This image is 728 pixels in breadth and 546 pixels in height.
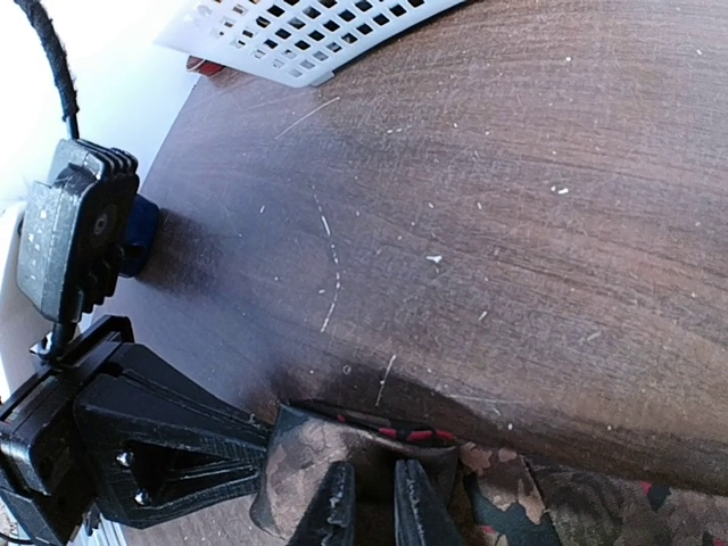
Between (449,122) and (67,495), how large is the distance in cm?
19.8

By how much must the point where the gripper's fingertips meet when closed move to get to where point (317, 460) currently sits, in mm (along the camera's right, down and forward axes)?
(-16, -3, 5)

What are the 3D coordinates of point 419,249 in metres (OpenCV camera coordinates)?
(0.017, -0.007, 0.135)

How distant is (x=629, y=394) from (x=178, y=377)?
0.15 m

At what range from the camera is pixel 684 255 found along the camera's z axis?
78mm

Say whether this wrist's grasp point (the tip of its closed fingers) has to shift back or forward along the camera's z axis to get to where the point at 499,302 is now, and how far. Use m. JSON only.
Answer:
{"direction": "forward", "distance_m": 0.018}

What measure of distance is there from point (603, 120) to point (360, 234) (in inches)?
4.00

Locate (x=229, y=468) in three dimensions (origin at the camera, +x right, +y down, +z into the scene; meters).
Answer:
(-0.052, 0.073, 0.124)

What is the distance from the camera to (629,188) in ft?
0.30

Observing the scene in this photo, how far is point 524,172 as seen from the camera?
4.61 inches

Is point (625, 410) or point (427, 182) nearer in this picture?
point (625, 410)

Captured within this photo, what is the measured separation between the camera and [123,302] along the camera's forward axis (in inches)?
13.83

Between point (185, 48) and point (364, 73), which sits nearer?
point (185, 48)

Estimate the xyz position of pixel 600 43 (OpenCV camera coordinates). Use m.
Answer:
(0.087, -0.085, 0.110)

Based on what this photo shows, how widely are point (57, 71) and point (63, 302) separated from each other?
81 millimetres

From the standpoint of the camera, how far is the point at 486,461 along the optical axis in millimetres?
94

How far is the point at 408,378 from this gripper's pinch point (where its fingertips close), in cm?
3.7

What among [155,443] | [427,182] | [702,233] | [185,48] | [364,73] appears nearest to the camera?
[702,233]

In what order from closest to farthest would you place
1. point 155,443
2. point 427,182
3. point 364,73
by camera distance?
point 155,443, point 427,182, point 364,73

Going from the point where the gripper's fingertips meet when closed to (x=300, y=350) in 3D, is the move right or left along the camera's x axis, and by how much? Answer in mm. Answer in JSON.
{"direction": "left", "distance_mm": 30}

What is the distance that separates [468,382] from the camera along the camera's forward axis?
10.8 cm

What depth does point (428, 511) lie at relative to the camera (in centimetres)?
6.6

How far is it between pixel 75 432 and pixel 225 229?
0.536ft

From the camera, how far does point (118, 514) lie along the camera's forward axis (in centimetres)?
10.6

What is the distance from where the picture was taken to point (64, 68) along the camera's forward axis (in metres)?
0.09

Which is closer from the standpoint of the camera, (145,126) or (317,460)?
(317,460)
